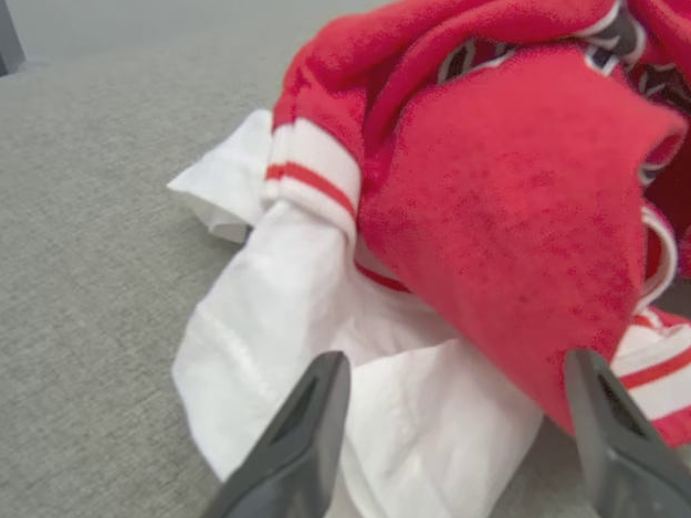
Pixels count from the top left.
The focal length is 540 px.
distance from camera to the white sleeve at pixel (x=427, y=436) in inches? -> The white sleeve at pixel (x=427, y=436) sits about 4.9 inches away.
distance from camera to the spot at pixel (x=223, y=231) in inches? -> The spot at pixel (x=223, y=231) sits about 7.8 inches away.
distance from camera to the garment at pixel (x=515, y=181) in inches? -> The garment at pixel (x=515, y=181) sits about 4.4 inches away.
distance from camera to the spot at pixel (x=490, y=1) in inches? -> The spot at pixel (x=490, y=1) sits about 4.9 inches away.
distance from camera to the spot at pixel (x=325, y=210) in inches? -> The spot at pixel (x=325, y=210) sits about 5.2 inches away.
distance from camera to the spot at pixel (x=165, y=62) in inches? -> The spot at pixel (x=165, y=62) sits about 12.8 inches away.
